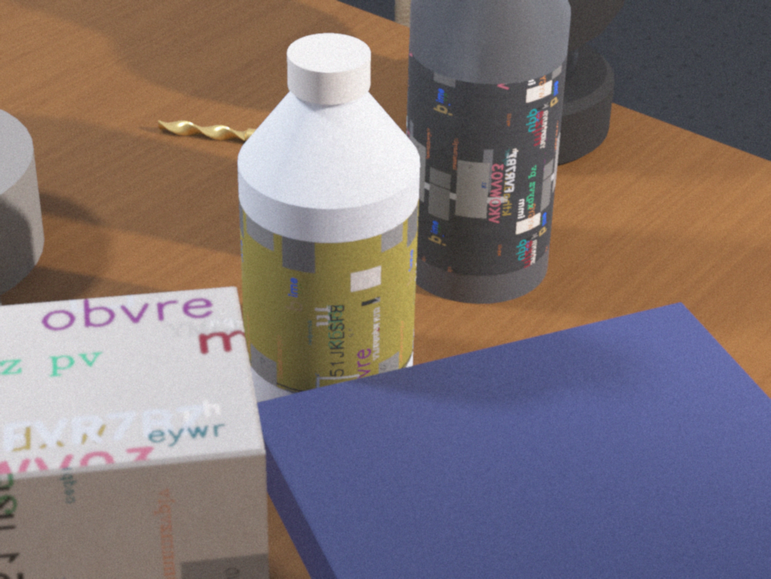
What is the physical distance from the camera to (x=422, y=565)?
1.850 feet

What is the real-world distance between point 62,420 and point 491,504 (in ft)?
0.95

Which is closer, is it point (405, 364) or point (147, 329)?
point (147, 329)

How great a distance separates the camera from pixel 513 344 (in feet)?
2.18

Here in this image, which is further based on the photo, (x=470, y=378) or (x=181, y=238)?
(x=181, y=238)

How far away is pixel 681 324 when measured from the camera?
0.68 metres

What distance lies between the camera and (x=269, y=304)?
63.6 centimetres

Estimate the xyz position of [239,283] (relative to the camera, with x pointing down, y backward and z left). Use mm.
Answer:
(-3, -740, 65)

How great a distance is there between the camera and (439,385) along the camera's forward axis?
2.109 feet

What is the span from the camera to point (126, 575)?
32.8cm

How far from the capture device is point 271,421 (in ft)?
2.05

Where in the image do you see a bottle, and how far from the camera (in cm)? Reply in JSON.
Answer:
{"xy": [327, 228], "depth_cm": 60.7}

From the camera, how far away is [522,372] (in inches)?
25.61

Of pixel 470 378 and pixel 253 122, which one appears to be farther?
pixel 253 122

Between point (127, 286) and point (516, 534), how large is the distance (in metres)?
0.24

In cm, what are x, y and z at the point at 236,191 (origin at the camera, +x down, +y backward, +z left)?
(-4.7, -80.2, 7.2)

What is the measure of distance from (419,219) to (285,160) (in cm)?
12.7

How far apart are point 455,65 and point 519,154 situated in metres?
0.05
